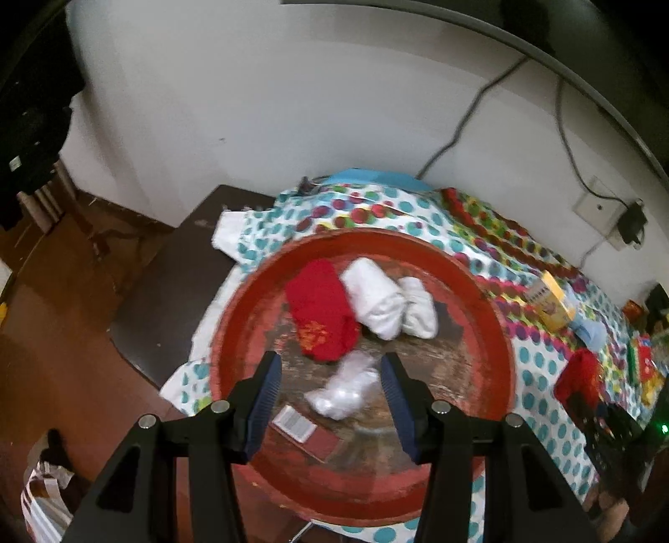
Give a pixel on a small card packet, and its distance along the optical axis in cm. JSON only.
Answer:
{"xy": [305, 430], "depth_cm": 20.0}

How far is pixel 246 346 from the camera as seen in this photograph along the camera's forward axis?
0.863ft

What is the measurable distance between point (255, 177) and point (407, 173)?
0.36m

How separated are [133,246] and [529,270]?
1.57m

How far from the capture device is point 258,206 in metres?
0.57

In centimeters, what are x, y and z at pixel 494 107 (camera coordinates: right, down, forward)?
(23.6, -26.0, 24.2)

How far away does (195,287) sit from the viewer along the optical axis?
45.8cm

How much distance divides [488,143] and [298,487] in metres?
0.51

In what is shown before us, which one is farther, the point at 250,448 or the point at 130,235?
the point at 130,235

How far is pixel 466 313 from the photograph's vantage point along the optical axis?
0.978ft

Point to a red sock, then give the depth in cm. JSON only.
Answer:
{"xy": [322, 309], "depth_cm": 24.3}

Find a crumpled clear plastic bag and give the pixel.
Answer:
(343, 389)

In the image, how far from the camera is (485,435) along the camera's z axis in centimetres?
6.2

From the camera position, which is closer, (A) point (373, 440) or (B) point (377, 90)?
(A) point (373, 440)

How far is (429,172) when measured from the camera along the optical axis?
1.256 feet

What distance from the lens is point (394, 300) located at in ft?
0.80

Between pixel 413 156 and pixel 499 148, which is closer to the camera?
pixel 499 148

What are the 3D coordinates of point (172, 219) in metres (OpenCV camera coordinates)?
(-0.694, -0.301, 0.946)

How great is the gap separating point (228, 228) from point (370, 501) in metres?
0.56

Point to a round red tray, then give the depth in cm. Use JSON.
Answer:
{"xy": [481, 301], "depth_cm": 27.7}

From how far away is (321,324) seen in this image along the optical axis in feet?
0.79
